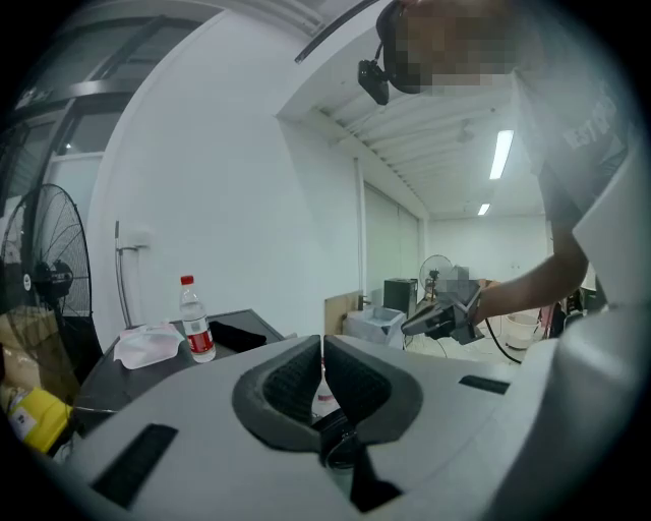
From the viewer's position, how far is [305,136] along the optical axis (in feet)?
3.973

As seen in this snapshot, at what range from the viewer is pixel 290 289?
3.784 ft

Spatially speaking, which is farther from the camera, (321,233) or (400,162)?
(400,162)

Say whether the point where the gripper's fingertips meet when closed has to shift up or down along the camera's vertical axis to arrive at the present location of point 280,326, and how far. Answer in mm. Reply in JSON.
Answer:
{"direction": "down", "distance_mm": 445}

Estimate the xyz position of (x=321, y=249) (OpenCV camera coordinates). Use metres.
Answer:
(-0.005, -0.098, 1.369)

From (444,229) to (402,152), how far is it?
377.3 centimetres

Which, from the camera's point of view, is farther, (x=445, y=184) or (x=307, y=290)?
(x=445, y=184)

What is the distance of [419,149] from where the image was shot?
163.0 cm

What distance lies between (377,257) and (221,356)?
2.330 meters

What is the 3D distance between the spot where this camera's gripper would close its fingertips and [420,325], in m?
0.297

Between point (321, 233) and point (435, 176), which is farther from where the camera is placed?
point (435, 176)

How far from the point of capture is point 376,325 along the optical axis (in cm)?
123.3

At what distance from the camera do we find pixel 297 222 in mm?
1187

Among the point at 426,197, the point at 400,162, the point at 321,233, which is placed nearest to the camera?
the point at 321,233

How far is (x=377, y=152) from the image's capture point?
185.5 cm

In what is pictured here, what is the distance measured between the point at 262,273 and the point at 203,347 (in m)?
0.739

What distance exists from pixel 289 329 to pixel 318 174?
1390 millimetres

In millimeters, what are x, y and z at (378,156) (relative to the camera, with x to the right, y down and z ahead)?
(838, -1556, 1947)

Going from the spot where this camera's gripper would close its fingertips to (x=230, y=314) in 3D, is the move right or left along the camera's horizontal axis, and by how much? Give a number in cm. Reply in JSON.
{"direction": "left", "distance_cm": 43.0}

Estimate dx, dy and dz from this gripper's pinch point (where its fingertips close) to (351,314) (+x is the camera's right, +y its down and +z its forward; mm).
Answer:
(290, 505, 1403)

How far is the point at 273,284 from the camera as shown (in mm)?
1057

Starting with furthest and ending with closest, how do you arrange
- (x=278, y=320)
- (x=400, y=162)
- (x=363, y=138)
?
(x=400, y=162), (x=363, y=138), (x=278, y=320)

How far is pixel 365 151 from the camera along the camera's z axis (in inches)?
68.45

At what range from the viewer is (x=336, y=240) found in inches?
58.88

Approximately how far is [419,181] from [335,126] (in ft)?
7.110

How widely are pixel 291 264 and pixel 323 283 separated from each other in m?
0.388

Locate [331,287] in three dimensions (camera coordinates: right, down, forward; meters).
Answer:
(0.083, 0.257, 1.453)
